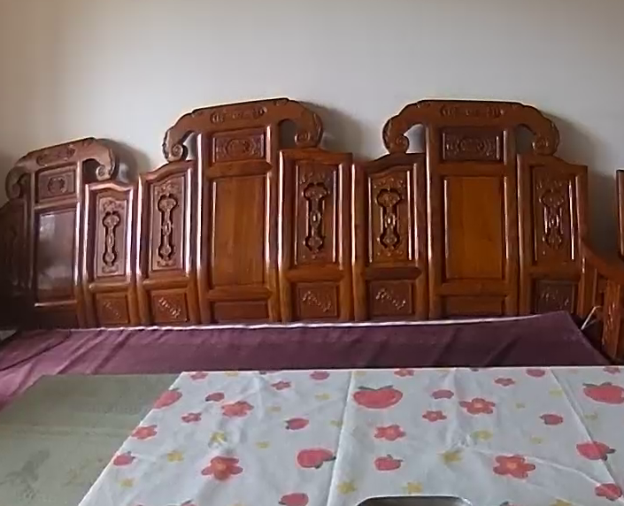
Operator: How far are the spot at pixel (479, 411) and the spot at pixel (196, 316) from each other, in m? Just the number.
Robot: 1.11
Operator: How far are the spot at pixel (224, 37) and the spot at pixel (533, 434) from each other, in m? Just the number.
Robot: 1.52
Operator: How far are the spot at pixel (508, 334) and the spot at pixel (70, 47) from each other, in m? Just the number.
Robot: 1.79
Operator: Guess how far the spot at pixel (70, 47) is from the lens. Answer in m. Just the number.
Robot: 1.78
